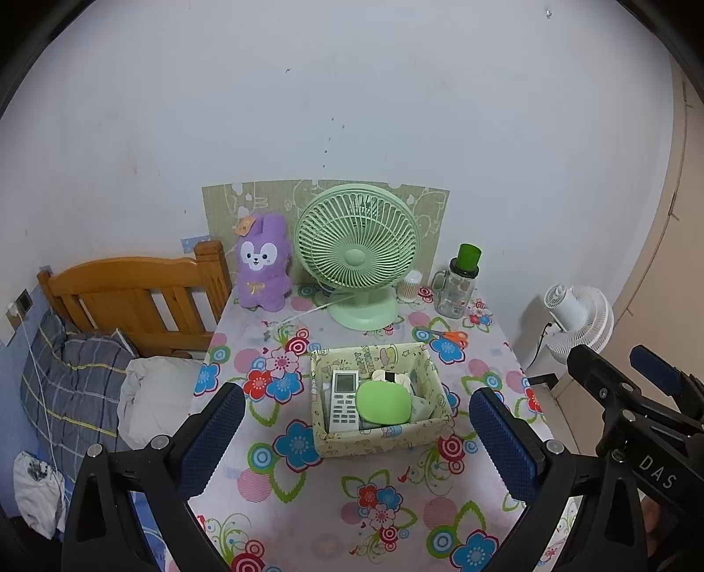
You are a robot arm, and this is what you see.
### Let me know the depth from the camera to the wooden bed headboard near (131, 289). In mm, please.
about 632 mm

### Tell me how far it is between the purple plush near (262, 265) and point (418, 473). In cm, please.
about 51.9 cm

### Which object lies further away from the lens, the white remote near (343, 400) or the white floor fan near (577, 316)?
the white floor fan

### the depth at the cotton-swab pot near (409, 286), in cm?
about 66.6 cm

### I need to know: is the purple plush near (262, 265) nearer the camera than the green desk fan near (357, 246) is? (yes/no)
no

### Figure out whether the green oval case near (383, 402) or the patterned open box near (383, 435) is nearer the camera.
the patterned open box

